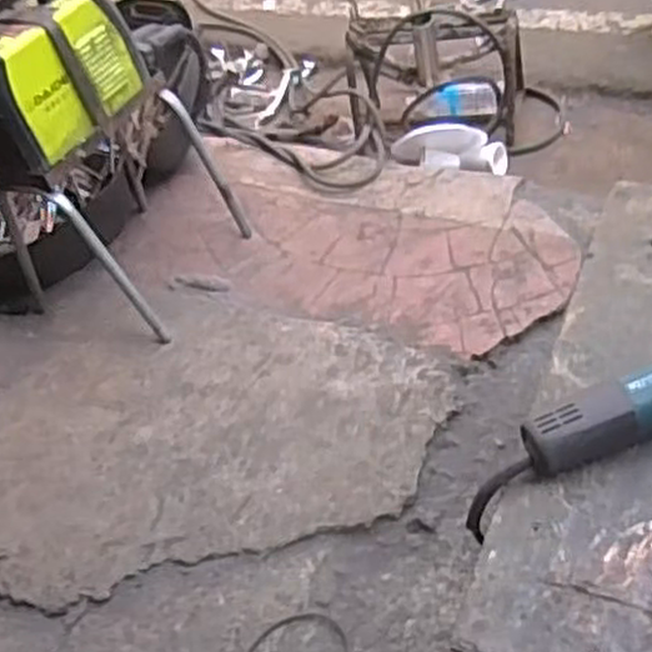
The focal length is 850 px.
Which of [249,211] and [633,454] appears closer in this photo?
[633,454]

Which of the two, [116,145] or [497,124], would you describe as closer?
[116,145]

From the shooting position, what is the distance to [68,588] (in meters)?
1.283

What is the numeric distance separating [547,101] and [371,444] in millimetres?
1158

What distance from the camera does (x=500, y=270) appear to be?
155.6 cm

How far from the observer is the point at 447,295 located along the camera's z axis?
1.538 meters

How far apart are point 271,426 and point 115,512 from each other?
28.4 cm

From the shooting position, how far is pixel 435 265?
5.255 ft

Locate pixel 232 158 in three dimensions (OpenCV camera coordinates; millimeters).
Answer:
(-203, -366, 1911)

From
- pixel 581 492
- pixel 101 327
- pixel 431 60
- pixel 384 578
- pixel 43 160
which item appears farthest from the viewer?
pixel 431 60

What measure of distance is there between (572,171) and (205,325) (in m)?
0.958

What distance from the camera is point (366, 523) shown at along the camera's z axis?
1266 mm

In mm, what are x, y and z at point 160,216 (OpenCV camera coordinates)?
(-358, -235, 1887)

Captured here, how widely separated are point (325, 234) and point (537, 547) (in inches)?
41.50

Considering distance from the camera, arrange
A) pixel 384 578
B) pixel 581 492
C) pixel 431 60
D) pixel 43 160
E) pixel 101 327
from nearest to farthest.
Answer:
pixel 581 492 → pixel 384 578 → pixel 43 160 → pixel 101 327 → pixel 431 60

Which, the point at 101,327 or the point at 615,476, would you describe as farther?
the point at 101,327

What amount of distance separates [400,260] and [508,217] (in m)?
0.229

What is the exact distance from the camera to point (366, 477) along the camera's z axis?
1.301m

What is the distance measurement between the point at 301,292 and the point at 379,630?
68.4 cm

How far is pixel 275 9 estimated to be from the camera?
2.643 metres

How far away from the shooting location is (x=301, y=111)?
89.35 inches

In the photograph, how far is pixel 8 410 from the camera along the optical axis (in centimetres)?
156.6

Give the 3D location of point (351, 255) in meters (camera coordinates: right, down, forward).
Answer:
(0.051, -0.136, 1.670)
